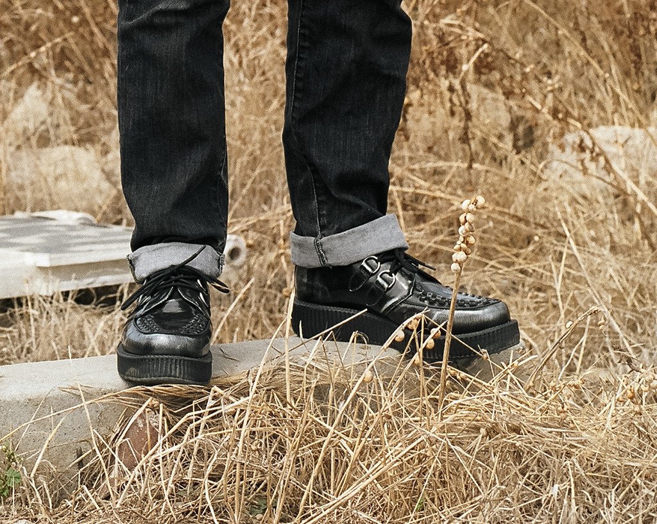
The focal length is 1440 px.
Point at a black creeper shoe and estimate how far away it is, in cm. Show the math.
Pixel: (396, 305)
Edge pixels: (298, 287), (518, 331)
Apparent size = √((518 − 298)² + (331 − 287)²) = 224 px
Physical size ≈ 29.8 cm
Depth = focal length × physical size ÷ apparent size = 1440 × 29.8 ÷ 224 = 191.6 cm
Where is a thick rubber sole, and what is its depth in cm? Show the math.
Pixel: (386, 328)
Edge pixels: (292, 316), (516, 344)
Apparent size = √((516 − 292)² + (344 − 316)²) = 226 px
Physical size ≈ 30.2 cm
Depth = focal length × physical size ÷ apparent size = 1440 × 30.2 ÷ 226 = 192.4 cm
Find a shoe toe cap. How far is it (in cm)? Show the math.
Pixel: (163, 343)
Edge pixels: (121, 338), (208, 347)
Apparent size = √((208 − 121)² + (347 − 338)²) = 87 px
Physical size ≈ 10.5 cm
Depth = focal length × physical size ÷ apparent size = 1440 × 10.5 ÷ 87 = 173.8 cm
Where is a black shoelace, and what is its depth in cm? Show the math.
Pixel: (174, 280)
Edge pixels: (120, 305), (217, 278)
Apparent size = √((217 − 120)² + (305 − 278)²) = 101 px
Physical size ≈ 12.5 cm
Depth = focal length × physical size ÷ apparent size = 1440 × 12.5 ÷ 101 = 178.2 cm
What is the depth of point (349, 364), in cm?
181.6
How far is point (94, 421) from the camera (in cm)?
177.6
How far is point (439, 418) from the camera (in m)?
1.643
